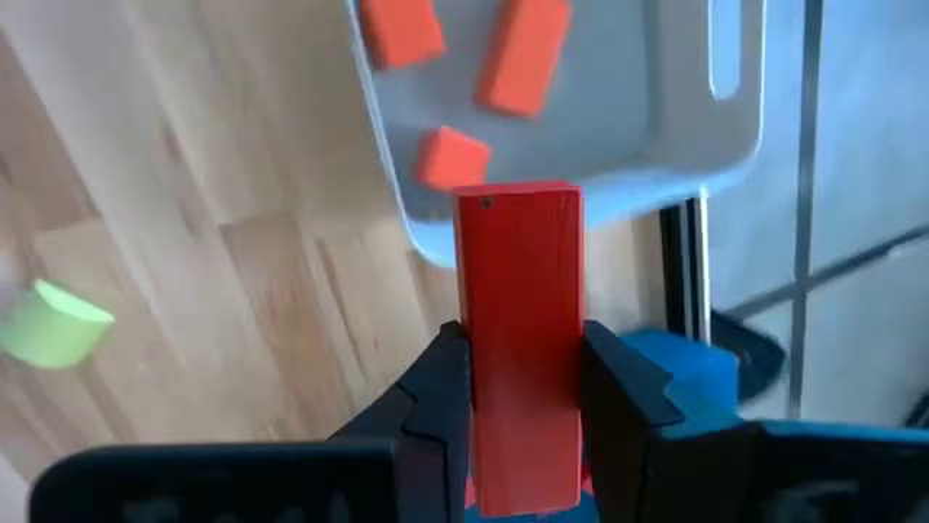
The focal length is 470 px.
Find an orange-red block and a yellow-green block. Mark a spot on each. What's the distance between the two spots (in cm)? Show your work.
Orange-red block: at (520, 63), depth ~ 24.1 cm
Yellow-green block: at (52, 329), depth ~ 21.4 cm
Gap across the image ~ 25.6 cm
Depth gap = 24.1 - 21.4 = 2.7 cm
Total distance = sqrt(gap across the image**2 + depth gap**2) = sqrt(25.6**2 + 2.7**2) = 25.7 cm
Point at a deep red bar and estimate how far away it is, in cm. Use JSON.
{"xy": [517, 220], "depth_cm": 9.0}
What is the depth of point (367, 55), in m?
0.23
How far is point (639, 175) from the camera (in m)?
0.30
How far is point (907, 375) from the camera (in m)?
2.33
